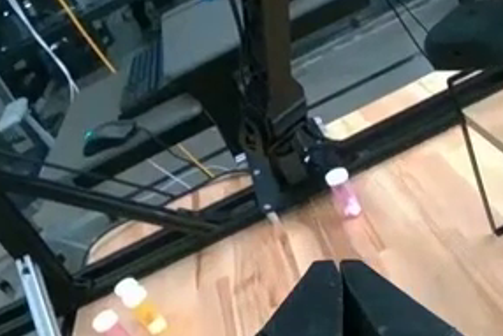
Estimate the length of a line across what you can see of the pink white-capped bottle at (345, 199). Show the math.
Actual size ≈ 6.7 cm
Edge pixels: (333, 168), (352, 218)
Apparent size = √((352 − 333)² + (218 − 168)²) = 53 px
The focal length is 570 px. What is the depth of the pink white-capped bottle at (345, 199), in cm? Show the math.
Distance = focal length × actual size / apparent size = 570 × 6.7 / 53 = 72.1 cm
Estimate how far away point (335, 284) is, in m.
0.092
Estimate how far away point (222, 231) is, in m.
0.787
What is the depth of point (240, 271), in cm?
71.5
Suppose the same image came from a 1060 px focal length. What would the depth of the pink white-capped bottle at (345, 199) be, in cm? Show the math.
Distance = focal length × actual size / apparent size = 1060 × 6.7 / 53 = 134.0 cm
